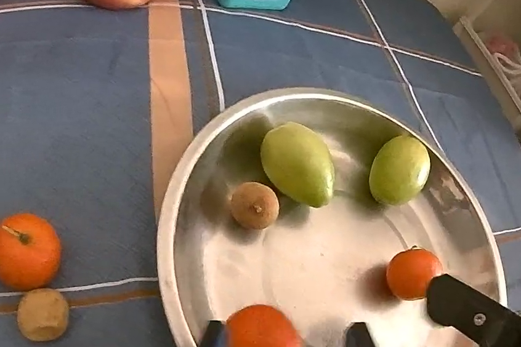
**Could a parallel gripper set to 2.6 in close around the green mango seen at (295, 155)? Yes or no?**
Yes

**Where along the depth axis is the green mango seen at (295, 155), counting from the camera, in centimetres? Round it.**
Its depth is about 20 cm.

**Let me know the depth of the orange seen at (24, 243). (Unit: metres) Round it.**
The camera is 0.14 m from the orange seen at (24, 243).

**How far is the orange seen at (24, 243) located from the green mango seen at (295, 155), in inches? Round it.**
That's roughly 6 in.

